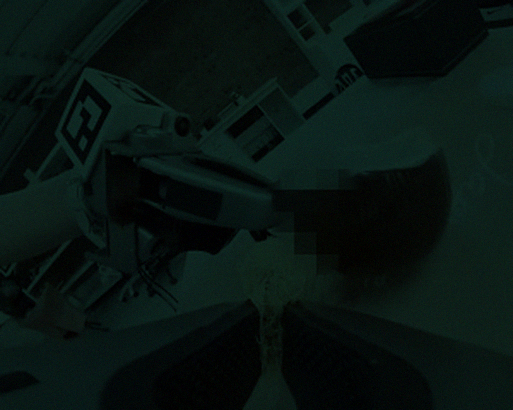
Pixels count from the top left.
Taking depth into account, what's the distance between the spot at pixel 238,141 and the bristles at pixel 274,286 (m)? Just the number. 3.17
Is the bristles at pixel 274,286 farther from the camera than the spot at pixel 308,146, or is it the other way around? spot at pixel 308,146
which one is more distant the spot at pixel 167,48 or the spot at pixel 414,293 spot at pixel 167,48
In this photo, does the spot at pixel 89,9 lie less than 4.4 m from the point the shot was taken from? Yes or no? yes
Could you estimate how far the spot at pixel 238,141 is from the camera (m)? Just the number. 3.16
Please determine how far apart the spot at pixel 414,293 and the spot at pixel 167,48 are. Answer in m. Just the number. 3.45
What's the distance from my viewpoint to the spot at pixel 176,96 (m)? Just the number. 3.00
